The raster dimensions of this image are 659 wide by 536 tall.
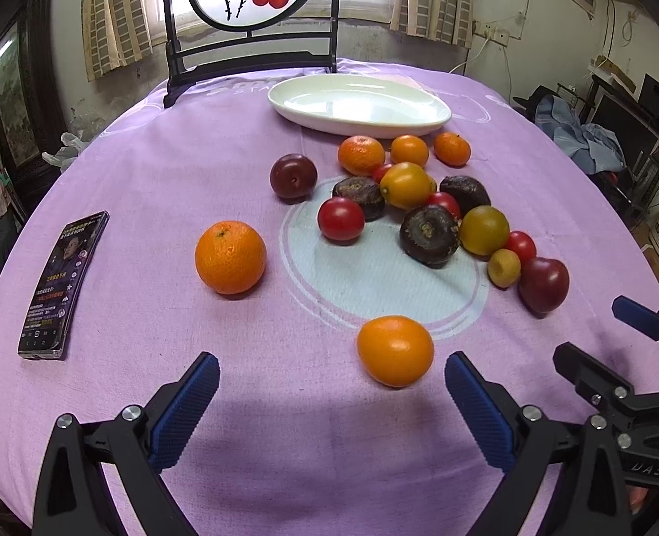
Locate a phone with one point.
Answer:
(62, 283)

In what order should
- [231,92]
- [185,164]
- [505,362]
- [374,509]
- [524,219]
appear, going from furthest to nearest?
[231,92] → [185,164] → [524,219] → [505,362] → [374,509]

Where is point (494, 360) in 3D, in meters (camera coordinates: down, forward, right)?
(0.056, 0.141, 0.102)

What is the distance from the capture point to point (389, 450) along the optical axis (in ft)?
0.373

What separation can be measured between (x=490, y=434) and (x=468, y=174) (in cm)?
28.0

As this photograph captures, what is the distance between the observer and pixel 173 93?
42.7 centimetres

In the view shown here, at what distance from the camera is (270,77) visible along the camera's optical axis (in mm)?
472

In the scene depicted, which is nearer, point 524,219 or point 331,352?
point 331,352

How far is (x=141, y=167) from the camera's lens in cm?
26.4

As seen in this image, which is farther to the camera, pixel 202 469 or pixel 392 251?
pixel 392 251

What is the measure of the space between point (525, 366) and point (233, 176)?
0.947ft

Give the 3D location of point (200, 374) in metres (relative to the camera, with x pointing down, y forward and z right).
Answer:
(0.040, 0.090, -0.049)

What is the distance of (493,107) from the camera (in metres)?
0.432

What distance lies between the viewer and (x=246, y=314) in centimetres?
16.0

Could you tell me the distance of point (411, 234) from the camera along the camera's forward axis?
183 mm

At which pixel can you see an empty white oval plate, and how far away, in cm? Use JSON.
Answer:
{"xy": [358, 103], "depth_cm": 36.8}

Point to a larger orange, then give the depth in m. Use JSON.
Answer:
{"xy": [229, 256], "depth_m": 0.148}

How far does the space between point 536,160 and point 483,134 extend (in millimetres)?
97

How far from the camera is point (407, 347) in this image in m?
0.122

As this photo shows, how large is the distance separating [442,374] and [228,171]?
0.835ft

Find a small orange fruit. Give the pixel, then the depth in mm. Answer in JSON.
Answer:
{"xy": [394, 350], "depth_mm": 122}
